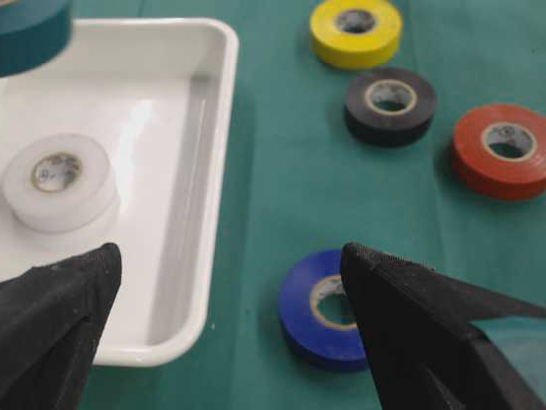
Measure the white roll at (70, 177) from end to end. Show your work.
True span ~ 7.5 cm
Opposite edges: (11, 207), (108, 159)
Span in pixels = sqrt((108 - 11)**2 + (207 - 159)**2) = 108 px
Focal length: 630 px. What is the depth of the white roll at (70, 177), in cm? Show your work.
Distance from the camera = focal length * true span / span in pixels = 630 * 7.5 / 108 = 43.8 cm
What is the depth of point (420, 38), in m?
0.529
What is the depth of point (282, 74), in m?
0.517
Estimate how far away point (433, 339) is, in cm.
10.9
